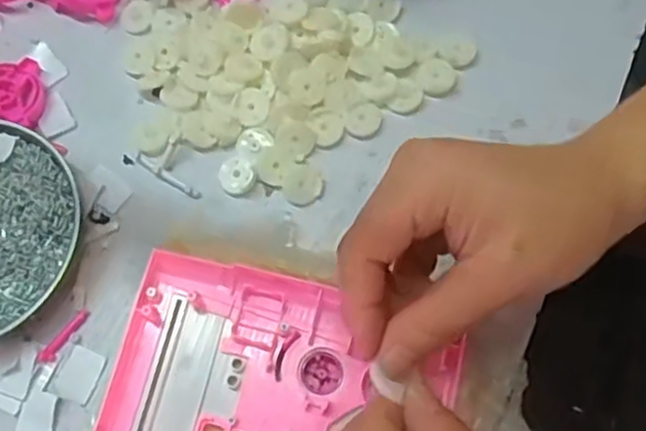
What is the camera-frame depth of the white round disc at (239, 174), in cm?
40.6
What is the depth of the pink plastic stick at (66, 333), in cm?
38.1
